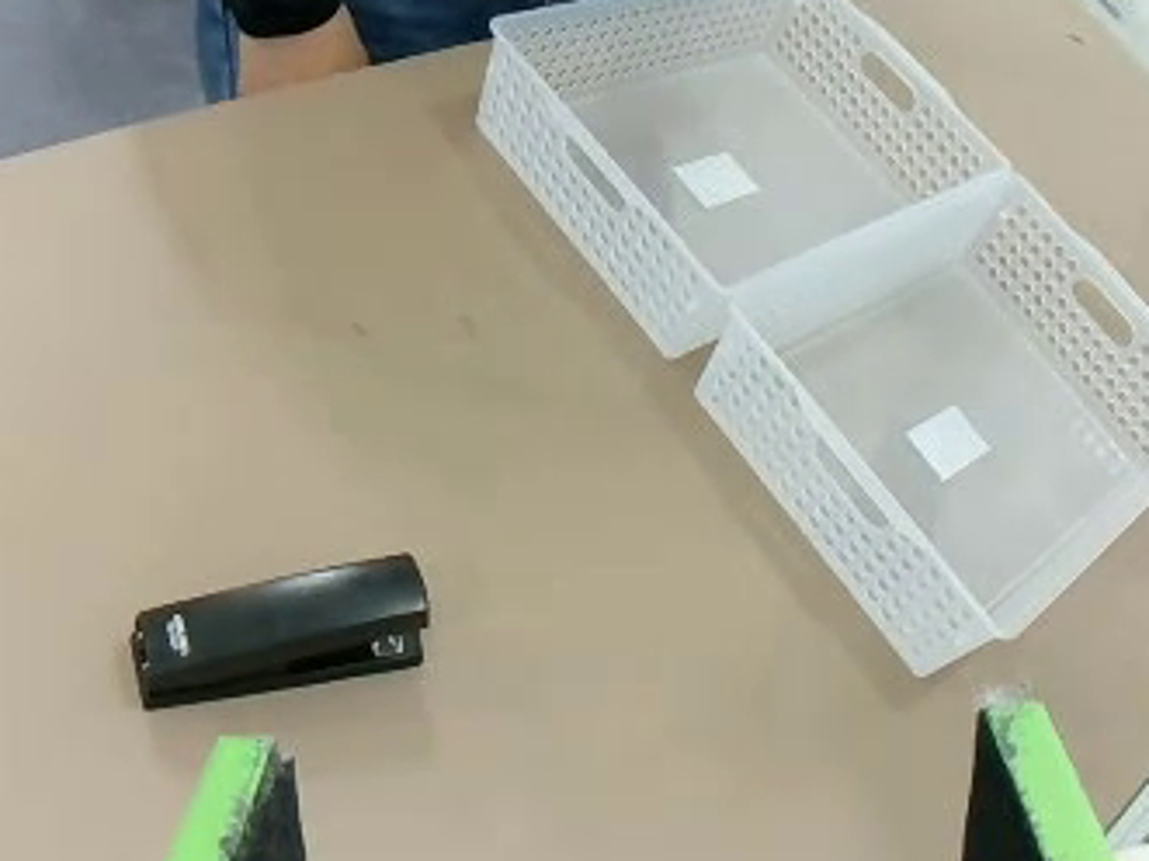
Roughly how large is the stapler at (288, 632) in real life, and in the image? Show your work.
Physical size ≈ 11.7 cm
Endpoints: (132, 661), (429, 607)
Apparent size = sqrt((429 - 132)^2 + (661 - 607)^2) = 302 px
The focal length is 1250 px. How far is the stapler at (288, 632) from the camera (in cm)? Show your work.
Distance from the camera = focal length * physical size / apparent size = 1250 * 11.7 / 302 = 48.4 cm
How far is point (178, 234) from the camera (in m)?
0.603
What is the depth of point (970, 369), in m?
0.758
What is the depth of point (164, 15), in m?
1.958
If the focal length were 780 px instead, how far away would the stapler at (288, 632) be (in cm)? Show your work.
Distance from the camera = focal length * physical size / apparent size = 780 * 11.7 / 302 = 30.2 cm
